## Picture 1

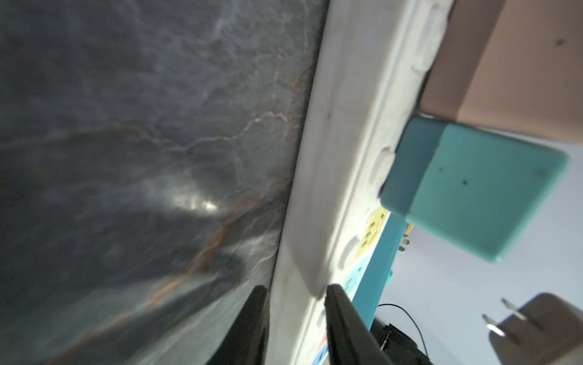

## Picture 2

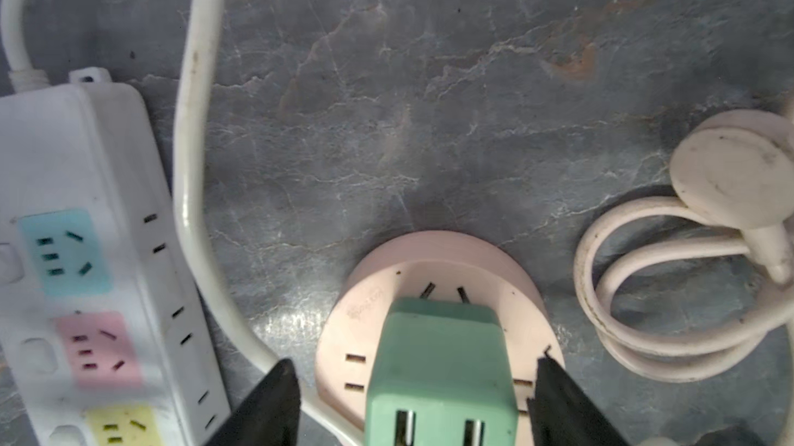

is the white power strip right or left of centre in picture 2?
left
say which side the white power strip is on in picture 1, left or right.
right
